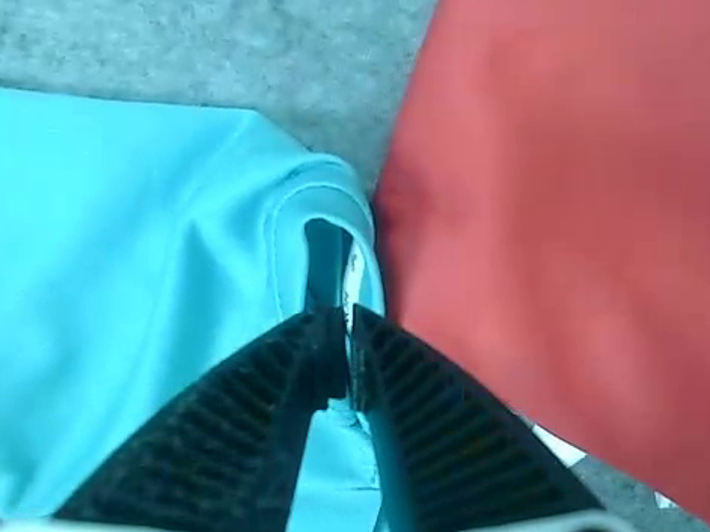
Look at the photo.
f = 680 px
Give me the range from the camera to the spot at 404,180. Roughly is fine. About 0.19 meters.
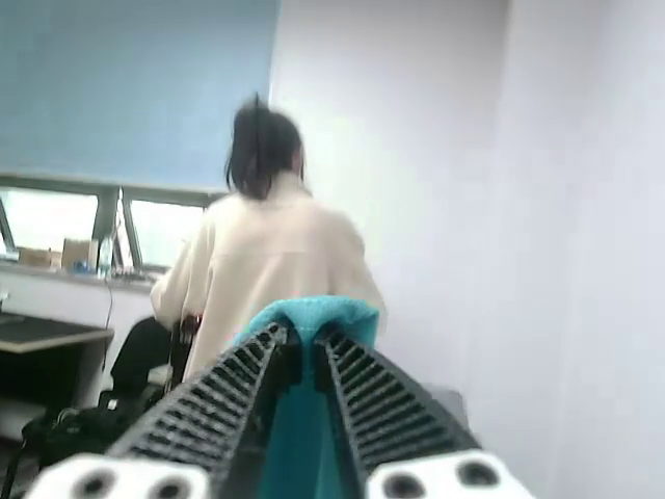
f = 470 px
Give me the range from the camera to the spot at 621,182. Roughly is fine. About 1.29 meters.
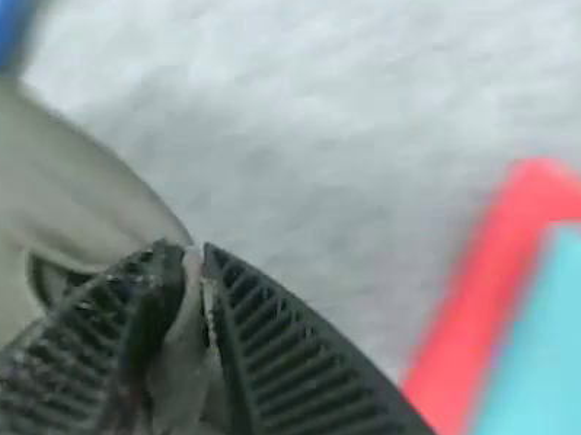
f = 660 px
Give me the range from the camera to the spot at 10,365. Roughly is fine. About 0.09 meters.
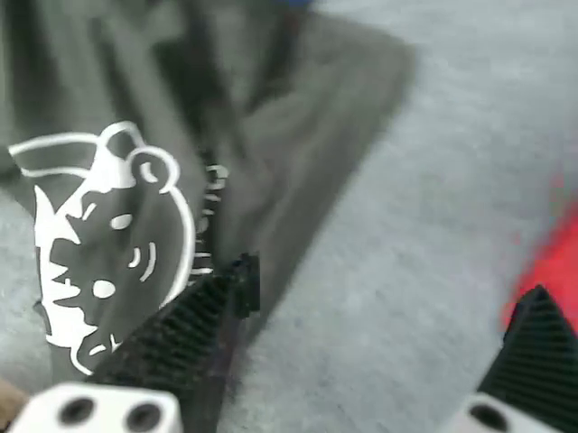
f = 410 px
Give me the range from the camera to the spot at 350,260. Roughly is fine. About 0.23 meters.
